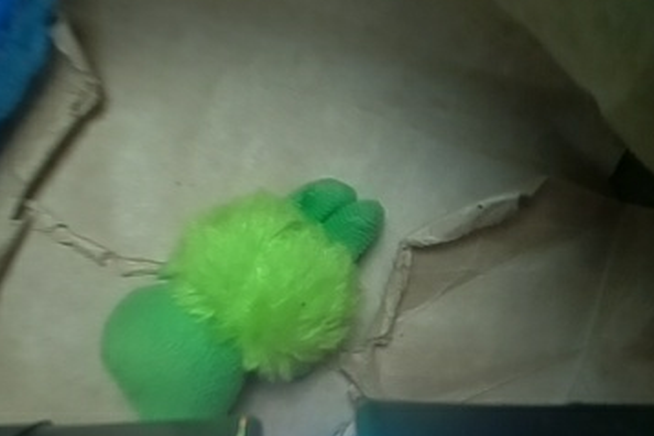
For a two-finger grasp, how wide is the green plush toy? Maybe 42 millimeters.
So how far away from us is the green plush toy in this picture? Close to 136 millimeters.
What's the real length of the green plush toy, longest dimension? It's 78 millimeters long.
